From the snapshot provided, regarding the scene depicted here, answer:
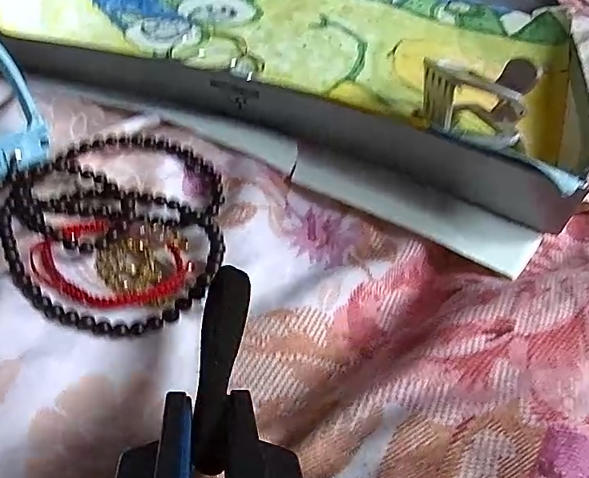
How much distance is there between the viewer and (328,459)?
11.5cm

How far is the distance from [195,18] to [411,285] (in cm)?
21.9

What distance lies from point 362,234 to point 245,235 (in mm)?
50

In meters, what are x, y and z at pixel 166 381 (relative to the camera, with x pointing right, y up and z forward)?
(-0.040, -0.045, 0.147)

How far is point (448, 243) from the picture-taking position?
20.0 centimetres

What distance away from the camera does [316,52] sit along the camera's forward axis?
276 mm

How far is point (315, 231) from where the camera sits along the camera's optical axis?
8.16 inches

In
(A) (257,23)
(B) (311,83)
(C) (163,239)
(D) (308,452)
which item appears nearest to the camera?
(D) (308,452)

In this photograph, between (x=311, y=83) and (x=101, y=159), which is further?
(x=311, y=83)

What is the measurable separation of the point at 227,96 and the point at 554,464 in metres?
0.193

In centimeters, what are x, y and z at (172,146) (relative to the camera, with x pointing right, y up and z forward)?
(-5.3, 4.2, 21.4)

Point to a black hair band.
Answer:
(223, 348)

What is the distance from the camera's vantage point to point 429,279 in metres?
0.197

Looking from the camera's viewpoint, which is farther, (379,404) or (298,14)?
(298,14)

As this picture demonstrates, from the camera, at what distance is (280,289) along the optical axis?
187 mm

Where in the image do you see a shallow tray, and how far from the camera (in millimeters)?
(275, 116), 218 millimeters

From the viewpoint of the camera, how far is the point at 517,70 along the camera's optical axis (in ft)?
0.701

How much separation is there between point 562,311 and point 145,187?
0.559 feet

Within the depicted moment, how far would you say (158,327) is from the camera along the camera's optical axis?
157mm

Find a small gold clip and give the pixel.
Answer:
(468, 101)
